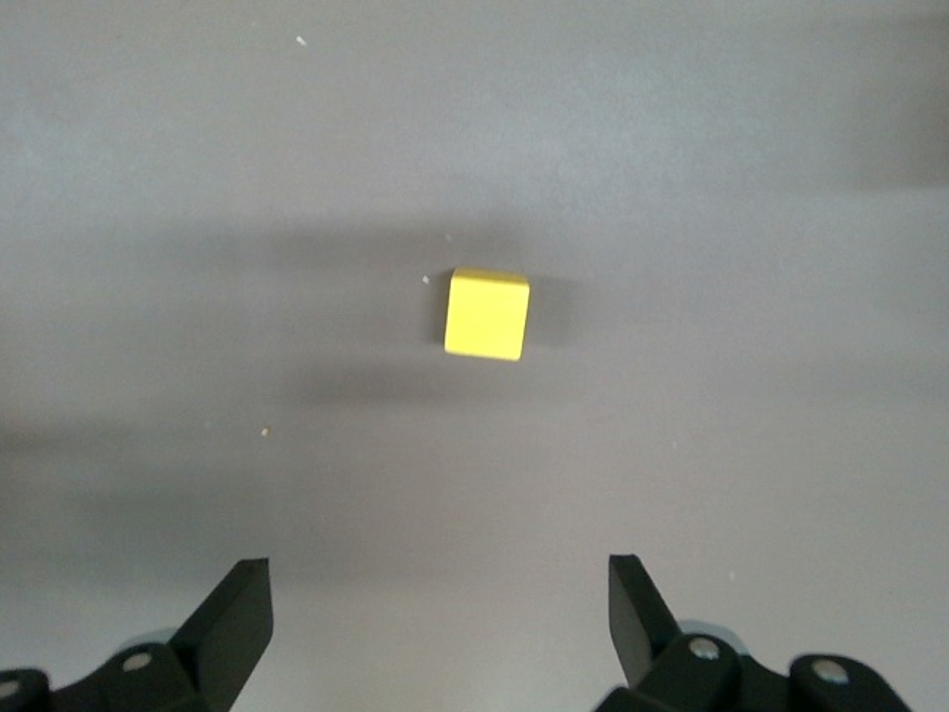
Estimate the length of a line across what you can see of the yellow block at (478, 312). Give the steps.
True span ≈ 5.0 cm
Opposite edges: (447, 309), (525, 318)
Apparent span = √((525 − 447)² + (318 − 309)²) = 79 px
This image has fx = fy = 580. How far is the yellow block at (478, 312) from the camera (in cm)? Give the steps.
Distance = focal length × true span / apparent span = 580 × 5.0 / 79 = 36.7 cm
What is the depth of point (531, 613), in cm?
48.5
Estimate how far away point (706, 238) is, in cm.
39.6
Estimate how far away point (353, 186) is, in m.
0.393
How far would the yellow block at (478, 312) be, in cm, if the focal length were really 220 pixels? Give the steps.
Distance = focal length × true span / apparent span = 220 × 5.0 / 79 = 13.9 cm
